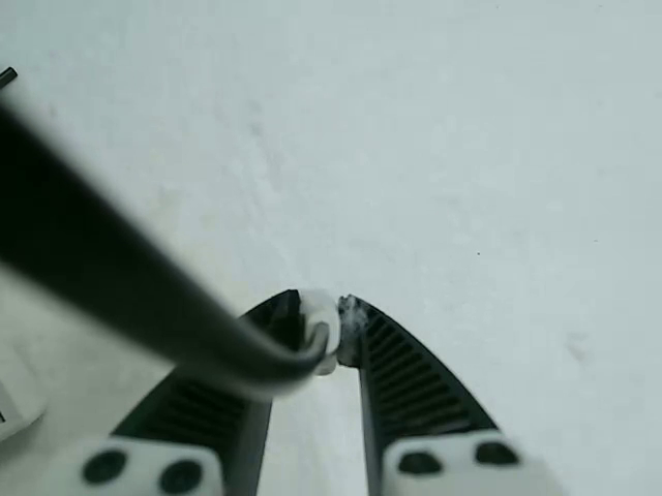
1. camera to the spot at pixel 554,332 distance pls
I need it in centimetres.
22 centimetres
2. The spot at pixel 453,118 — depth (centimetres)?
25 centimetres
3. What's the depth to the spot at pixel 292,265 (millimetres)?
213 millimetres
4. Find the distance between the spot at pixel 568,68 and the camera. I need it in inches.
10 inches
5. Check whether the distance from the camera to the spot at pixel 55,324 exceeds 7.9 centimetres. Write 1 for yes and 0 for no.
1
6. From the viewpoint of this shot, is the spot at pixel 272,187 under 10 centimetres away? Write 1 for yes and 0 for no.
0
